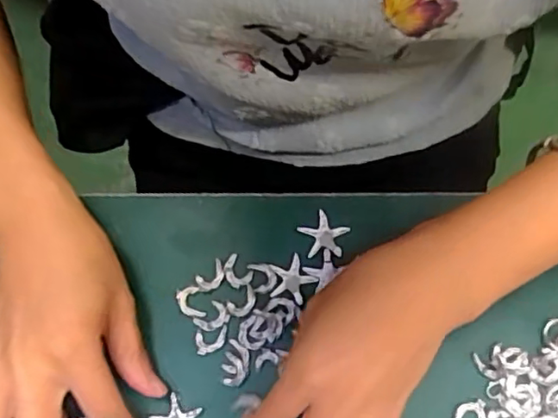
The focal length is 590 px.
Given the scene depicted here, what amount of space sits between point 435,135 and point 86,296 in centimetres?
29.9

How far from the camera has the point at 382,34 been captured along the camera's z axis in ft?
0.89

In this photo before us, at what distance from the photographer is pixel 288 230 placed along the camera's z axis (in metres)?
0.35

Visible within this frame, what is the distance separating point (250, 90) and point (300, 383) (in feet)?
0.55

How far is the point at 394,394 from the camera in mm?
275

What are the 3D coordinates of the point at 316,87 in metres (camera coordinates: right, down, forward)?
(0.023, -0.075, 0.367)

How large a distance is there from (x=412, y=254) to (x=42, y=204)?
18.7 centimetres

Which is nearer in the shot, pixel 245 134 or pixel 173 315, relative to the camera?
pixel 173 315

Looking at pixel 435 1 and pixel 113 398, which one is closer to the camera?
pixel 435 1

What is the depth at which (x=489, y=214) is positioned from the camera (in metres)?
0.28

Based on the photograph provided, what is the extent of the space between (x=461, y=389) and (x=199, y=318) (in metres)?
0.15

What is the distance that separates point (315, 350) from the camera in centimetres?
26.4

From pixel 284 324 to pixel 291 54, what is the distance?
15.1cm

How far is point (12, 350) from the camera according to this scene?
282mm

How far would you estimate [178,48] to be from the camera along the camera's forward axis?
300 mm

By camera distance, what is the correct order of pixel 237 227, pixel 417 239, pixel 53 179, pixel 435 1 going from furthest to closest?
pixel 237 227
pixel 53 179
pixel 417 239
pixel 435 1

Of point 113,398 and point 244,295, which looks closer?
point 113,398

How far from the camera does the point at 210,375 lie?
1.088ft

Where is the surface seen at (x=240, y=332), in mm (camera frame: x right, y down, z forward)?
(-22, 70, 336)

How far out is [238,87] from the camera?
1.104 feet

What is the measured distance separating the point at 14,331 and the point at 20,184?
76 mm

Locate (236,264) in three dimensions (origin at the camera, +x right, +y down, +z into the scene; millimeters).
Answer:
(-24, 32, 347)

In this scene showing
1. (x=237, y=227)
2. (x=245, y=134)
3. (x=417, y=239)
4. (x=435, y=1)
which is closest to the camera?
(x=435, y=1)
